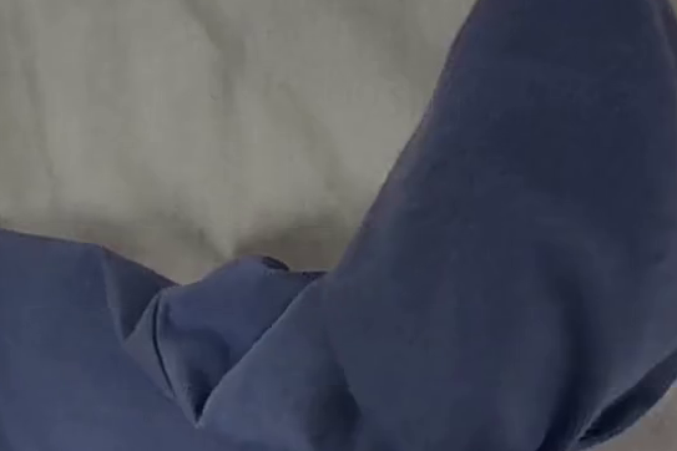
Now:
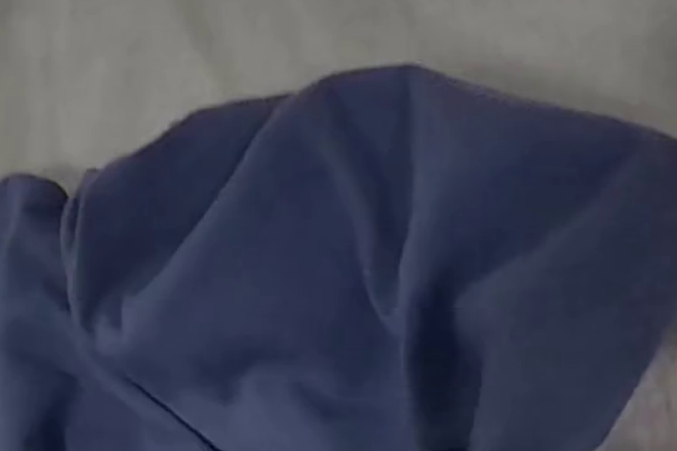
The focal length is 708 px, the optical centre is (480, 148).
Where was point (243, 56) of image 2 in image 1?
[228, 3]
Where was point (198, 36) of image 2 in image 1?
out of view
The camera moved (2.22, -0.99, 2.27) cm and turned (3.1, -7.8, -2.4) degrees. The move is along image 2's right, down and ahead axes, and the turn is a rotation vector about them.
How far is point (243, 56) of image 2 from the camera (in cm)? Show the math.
In image 1: (228, 3)
Lens distortion: too large to triangulate
Estimated depth ~ 20.8 cm
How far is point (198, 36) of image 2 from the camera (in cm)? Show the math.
In image 1: out of view, so can't triangulate
Estimated depth ~ 21.8 cm
